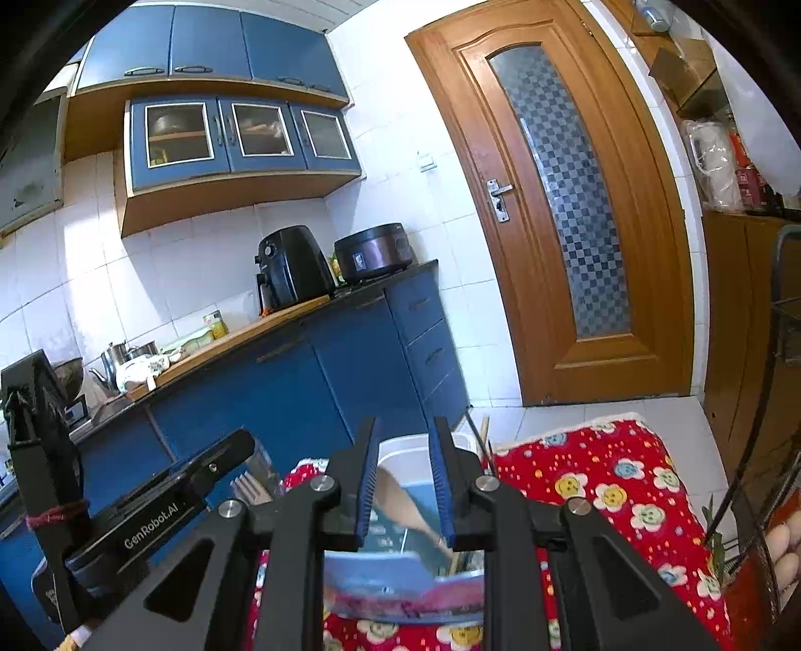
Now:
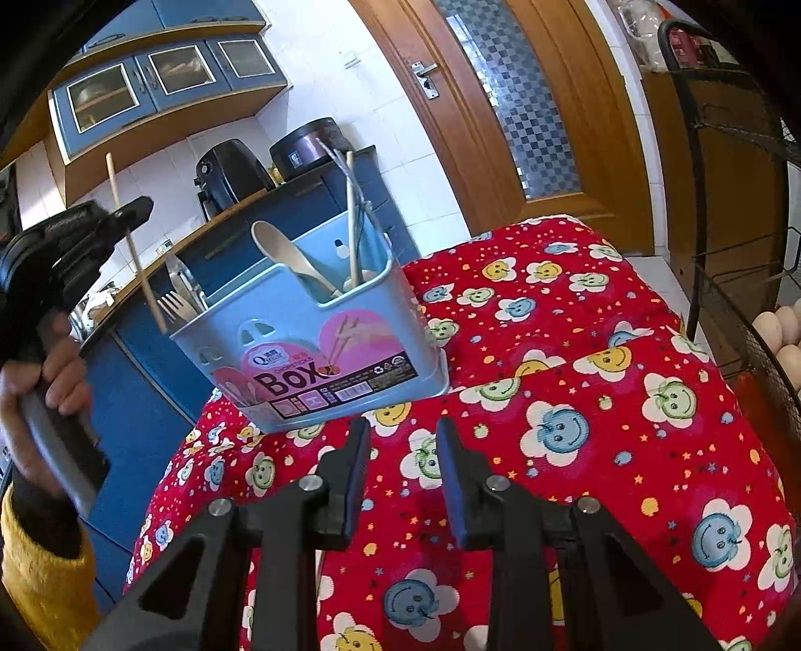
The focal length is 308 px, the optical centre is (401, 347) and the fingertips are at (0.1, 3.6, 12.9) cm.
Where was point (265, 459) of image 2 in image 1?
[333, 640]
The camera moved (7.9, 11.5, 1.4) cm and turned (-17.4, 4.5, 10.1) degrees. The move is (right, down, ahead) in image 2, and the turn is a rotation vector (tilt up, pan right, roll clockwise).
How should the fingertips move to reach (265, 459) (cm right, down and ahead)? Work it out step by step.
Same point in image 1: (333, 640)
Lens distortion: too large to triangulate
Depth ≈ 23.0 cm
Right of the camera ≈ -11.6 cm
Down from the camera ≈ 9.5 cm
From the fingertips = (right, down, depth) − fingertips = (-11.6, 9.5, 23.0) − (0.1, 3.6, 12.9) = (-11.7, 5.9, 10.1) cm
Would closing now pinch that exact spot? no
